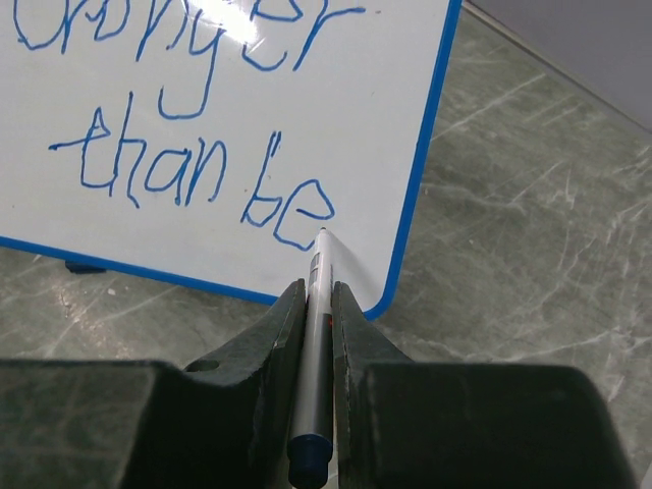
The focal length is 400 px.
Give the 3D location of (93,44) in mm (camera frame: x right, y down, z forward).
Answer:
(-118, -98, 195)

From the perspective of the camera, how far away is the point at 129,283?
1.349 ft

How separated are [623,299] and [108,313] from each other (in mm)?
553

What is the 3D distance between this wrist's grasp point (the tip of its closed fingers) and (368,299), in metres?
0.059

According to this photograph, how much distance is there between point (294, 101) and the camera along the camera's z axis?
0.192 meters

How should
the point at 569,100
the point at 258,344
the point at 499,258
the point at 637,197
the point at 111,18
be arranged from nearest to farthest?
the point at 258,344 < the point at 111,18 < the point at 499,258 < the point at 637,197 < the point at 569,100

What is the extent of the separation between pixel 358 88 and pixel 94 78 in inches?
5.18

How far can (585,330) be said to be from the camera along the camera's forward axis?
1.406 feet

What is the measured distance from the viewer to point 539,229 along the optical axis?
46.3 cm

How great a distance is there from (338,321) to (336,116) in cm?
11.7

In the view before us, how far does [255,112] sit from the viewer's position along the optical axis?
19.5 cm

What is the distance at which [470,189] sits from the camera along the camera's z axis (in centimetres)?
47.4

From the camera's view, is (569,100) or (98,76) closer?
(98,76)

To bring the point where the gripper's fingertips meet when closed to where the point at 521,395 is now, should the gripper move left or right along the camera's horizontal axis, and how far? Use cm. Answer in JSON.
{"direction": "right", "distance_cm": 2.1}

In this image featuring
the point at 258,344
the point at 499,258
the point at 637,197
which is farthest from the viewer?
the point at 637,197

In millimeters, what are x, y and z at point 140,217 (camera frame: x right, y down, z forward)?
(-100, -13, 206)

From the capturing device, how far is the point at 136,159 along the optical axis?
20.3cm

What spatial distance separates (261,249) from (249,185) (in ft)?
0.106

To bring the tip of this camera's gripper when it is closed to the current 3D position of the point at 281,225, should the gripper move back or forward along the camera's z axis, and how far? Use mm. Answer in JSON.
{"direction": "forward", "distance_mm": 52}

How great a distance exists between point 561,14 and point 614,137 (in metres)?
0.173

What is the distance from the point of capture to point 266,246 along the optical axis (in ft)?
0.666

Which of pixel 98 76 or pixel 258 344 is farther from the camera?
pixel 98 76

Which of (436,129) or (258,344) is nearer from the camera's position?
(258,344)

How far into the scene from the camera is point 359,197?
19.7 cm

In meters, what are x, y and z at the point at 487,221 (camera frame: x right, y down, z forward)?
(0.177, -0.024, 0.462)

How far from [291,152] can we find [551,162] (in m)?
0.420

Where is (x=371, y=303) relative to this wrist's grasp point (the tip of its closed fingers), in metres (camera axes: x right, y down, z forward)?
(0.024, 0.012, 0.054)
